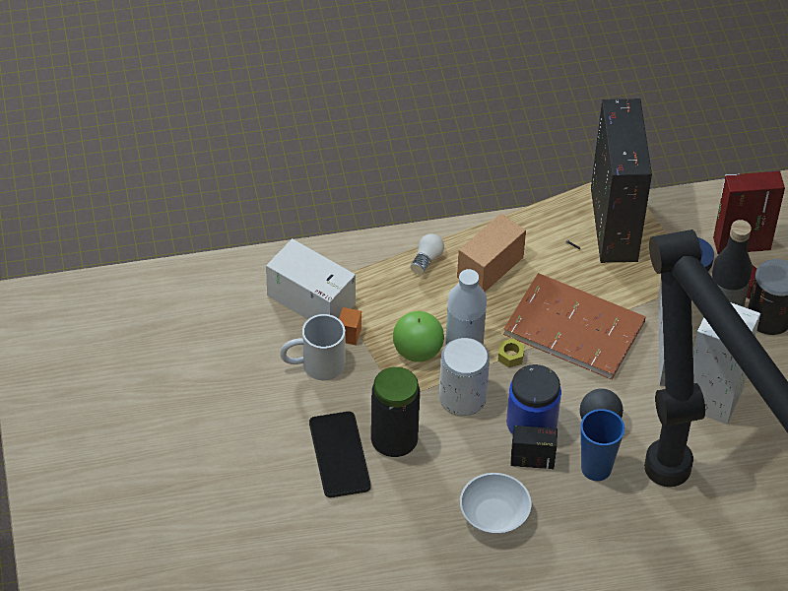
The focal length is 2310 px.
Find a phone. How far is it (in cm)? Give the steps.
Position in the image: (340, 454)
Opposite edges: (317, 459), (361, 449)
Size in the image = √((361 − 317)² + (459 − 449)²) = 45 px
True size ≈ 6.9 cm
Depth = focal length × true size / size in the image = 2310 × 6.9 / 45 = 354.2 cm
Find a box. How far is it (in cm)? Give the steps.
Position in the image: (534, 447)
Opposite edges: (512, 445), (555, 449)
Size in the image = √((555 − 512)² + (449 − 445)²) = 43 px
True size ≈ 6.5 cm
Depth = focal length × true size / size in the image = 2310 × 6.5 / 43 = 349.2 cm
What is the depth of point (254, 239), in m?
4.986
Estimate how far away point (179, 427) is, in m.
3.555
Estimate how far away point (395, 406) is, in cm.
342.2
